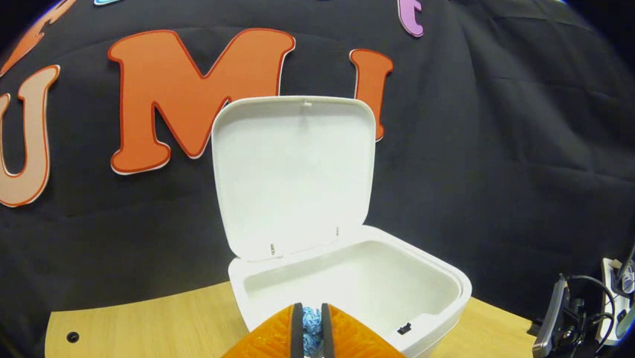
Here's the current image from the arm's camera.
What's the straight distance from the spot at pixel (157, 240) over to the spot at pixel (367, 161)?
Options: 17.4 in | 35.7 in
17.4 in
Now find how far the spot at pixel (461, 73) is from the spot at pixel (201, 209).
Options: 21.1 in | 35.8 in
35.8 in
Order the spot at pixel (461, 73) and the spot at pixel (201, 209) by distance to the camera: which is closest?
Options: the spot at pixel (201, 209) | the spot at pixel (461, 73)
the spot at pixel (201, 209)
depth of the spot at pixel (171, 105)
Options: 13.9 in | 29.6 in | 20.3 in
13.9 in
